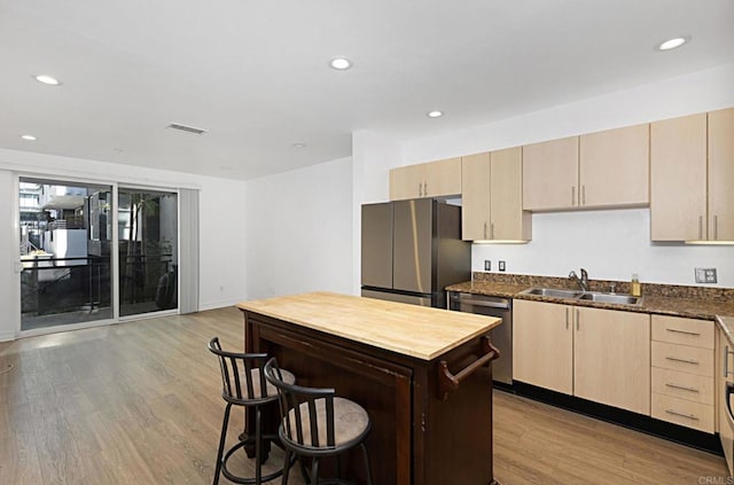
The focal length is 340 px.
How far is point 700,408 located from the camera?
220 cm

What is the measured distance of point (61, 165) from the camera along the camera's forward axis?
4.93 metres

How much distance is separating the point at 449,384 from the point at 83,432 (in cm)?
276

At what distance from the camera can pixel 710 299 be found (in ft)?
8.39

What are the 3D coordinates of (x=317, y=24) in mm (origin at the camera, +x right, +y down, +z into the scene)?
(-292, -1275, 1997)

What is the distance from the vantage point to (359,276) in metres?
3.97

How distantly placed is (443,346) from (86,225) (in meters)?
6.15

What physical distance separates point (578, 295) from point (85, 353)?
18.0 feet

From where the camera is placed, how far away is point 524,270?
351cm

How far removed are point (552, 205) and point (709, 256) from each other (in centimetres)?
113

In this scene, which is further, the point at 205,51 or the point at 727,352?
the point at 205,51

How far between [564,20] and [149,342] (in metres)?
5.50

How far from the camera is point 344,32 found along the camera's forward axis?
2076mm

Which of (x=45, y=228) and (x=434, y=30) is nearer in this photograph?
(x=434, y=30)

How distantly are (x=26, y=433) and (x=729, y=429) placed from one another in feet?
14.6

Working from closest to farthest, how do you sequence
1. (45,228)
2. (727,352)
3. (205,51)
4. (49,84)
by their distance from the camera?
(727,352), (205,51), (49,84), (45,228)

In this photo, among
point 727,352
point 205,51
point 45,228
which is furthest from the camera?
point 45,228

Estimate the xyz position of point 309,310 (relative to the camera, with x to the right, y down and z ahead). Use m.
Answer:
(-0.35, 0.41, 2.08)

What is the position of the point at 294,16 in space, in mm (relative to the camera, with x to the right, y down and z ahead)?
(-410, -1273, 1924)

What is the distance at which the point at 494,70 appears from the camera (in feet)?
8.34

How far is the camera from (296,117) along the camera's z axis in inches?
137

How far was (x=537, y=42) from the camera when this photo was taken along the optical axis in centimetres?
219
